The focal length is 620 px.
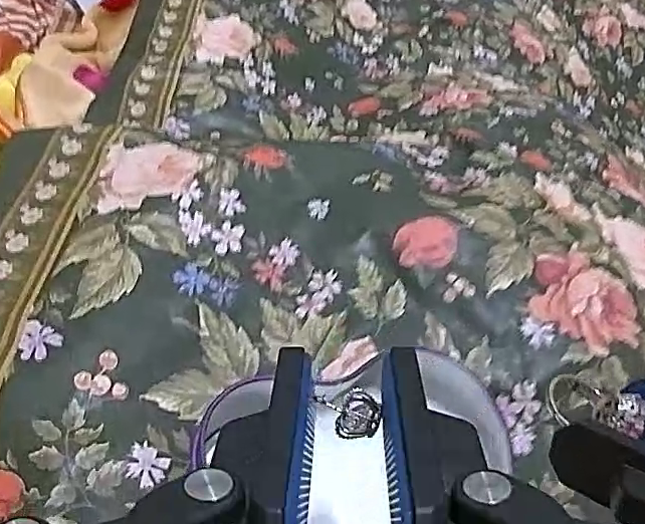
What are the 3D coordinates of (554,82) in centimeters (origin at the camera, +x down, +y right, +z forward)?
(-18.6, 24.3, 59.7)

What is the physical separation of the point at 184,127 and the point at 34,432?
0.908 ft

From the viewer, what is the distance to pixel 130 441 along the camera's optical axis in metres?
0.19

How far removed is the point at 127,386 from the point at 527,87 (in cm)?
46.7

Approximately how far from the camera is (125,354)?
20.9cm

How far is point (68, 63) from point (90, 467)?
15.69 inches

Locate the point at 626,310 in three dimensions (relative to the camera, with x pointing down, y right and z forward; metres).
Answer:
(0.024, 0.138, 0.259)

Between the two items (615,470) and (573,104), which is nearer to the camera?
(615,470)

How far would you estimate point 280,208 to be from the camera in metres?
0.27

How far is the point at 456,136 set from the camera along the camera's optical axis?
36.4cm

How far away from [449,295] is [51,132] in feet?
0.72

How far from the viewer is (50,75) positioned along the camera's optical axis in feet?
1.47

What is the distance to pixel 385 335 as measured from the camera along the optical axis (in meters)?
0.24

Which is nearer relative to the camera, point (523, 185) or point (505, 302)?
point (505, 302)

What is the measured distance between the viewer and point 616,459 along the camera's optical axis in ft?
0.41

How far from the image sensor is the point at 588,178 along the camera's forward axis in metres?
0.40

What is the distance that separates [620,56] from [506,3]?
0.17 metres

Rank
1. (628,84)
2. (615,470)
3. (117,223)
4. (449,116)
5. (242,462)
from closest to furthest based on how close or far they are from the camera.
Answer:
1. (242,462)
2. (615,470)
3. (117,223)
4. (449,116)
5. (628,84)

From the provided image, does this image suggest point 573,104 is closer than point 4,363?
No

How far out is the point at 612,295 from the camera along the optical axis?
0.865ft

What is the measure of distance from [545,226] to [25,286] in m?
0.23

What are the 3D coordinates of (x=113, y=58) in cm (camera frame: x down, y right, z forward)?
(-17.0, -18.1, 48.6)

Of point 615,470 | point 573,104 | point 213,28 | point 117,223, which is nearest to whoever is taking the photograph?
point 615,470
